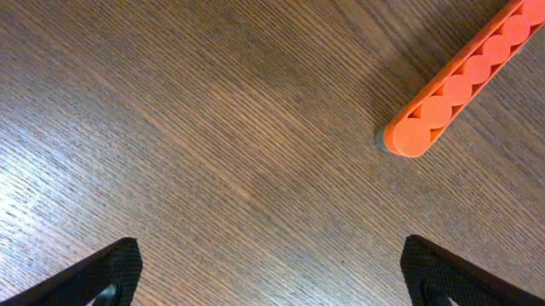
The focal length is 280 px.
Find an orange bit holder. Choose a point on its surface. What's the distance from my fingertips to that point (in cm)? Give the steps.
Where the fingertips would meet: at (270, 251), depth ~ 9.5 cm
Orange bit holder: at (407, 136), depth ~ 12.6 cm
Forward = object depth - fingertip depth = 12.6 - 9.5 = 3.1 cm
Right of the fingertips ~ 6.2 cm
Down from the fingertips ~ -4.2 cm
Straight-line distance = sqrt(forward**2 + right**2 + down**2) = sqrt(3.1**2 + 6.2**2 + (-4.2)**2) = 8.1 cm
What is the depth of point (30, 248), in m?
0.14
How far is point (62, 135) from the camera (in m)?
0.14
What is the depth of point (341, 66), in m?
0.14
